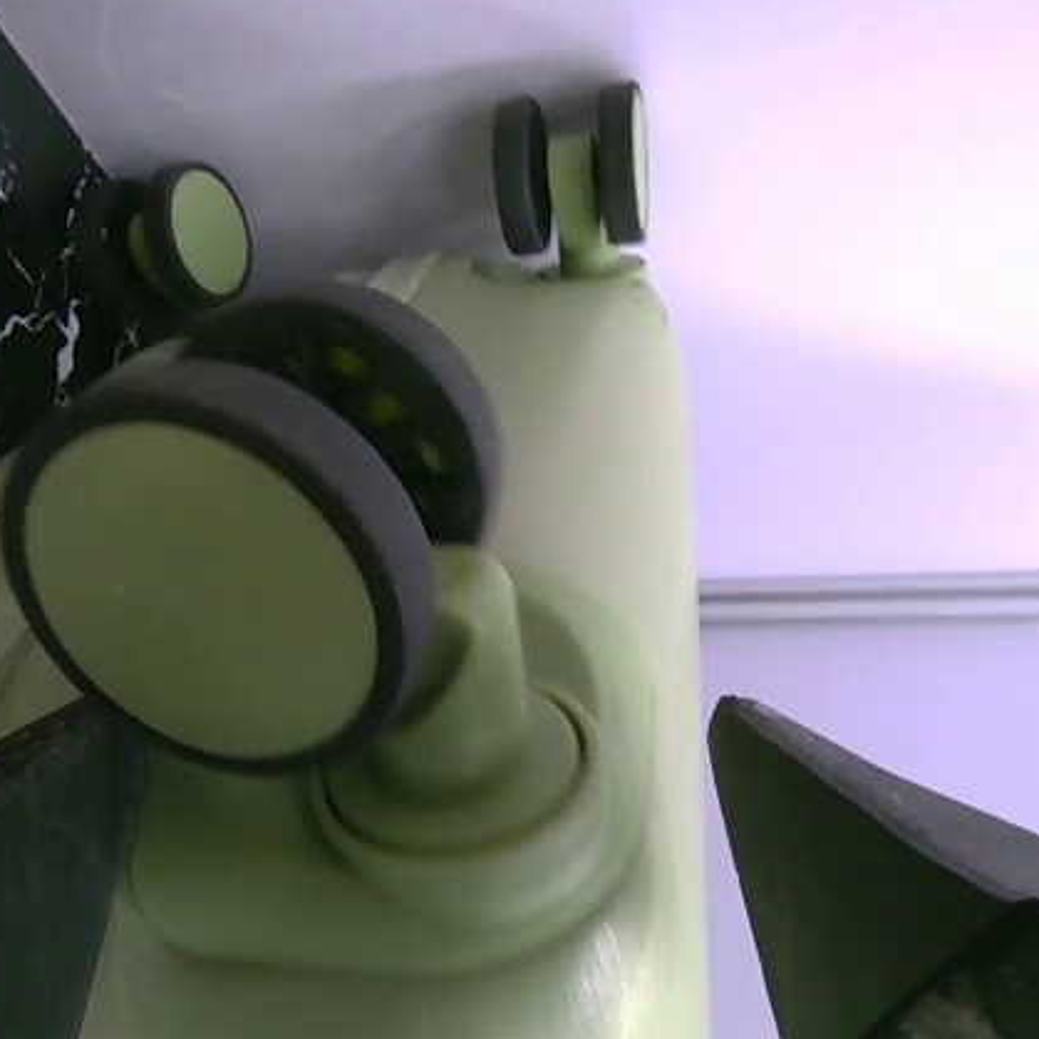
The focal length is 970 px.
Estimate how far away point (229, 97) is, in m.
0.367
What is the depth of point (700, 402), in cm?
53.5
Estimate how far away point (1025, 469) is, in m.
0.573
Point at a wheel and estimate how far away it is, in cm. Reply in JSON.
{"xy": [219, 559], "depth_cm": 10.8}
